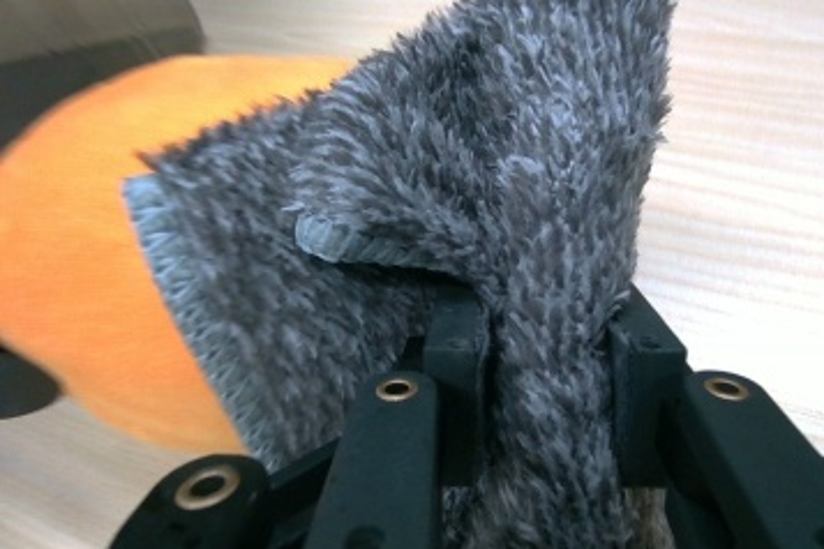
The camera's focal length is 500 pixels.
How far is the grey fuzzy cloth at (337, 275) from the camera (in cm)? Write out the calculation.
Actual size ≈ 8.1 cm
Edges: (155, 275), (631, 275)
Size in pixels = 631 - 155 = 476 px
Depth = focal length × actual size / size in pixels = 500 × 8.1 / 476 = 8.5 cm
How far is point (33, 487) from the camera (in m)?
0.176
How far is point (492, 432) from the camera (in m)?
0.083
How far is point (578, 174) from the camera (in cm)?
8.3
